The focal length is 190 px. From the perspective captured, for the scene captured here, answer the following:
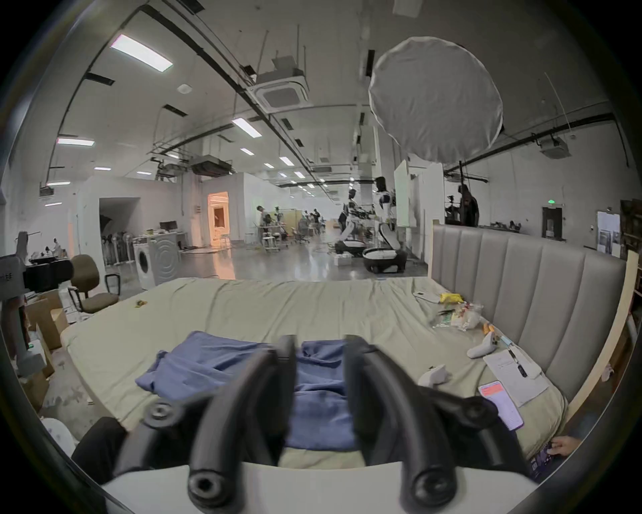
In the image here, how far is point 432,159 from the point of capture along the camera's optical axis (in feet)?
3.38

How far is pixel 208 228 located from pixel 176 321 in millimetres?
7582

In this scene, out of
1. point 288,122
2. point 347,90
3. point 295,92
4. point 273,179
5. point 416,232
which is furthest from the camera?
point 273,179

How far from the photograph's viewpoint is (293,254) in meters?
5.10

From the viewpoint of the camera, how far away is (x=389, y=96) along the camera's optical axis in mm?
842

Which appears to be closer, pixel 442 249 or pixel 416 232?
pixel 442 249

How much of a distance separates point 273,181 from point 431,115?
7873mm

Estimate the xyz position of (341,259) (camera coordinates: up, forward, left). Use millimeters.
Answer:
(-51, 3623, -387)

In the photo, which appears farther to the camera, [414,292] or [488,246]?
[414,292]

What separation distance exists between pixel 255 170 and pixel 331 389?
867.4 cm

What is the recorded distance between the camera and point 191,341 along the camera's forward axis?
51.8 centimetres

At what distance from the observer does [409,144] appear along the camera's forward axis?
1.05 metres

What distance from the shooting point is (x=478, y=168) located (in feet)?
17.95

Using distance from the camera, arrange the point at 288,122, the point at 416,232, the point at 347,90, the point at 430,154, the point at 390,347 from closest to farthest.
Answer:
the point at 390,347, the point at 430,154, the point at 416,232, the point at 347,90, the point at 288,122

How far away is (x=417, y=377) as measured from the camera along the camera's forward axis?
1.248 feet

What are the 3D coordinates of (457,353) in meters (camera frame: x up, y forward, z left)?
(-0.291, 0.429, -0.413)

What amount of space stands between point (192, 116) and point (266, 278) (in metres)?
6.68

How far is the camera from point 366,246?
164.85 inches

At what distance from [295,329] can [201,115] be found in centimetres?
776.2

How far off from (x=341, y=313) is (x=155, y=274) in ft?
9.07

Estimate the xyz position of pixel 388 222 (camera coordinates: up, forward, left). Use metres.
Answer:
(0.539, 2.794, -1.038)

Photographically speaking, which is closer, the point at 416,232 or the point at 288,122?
the point at 416,232

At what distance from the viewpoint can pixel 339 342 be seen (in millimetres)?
559
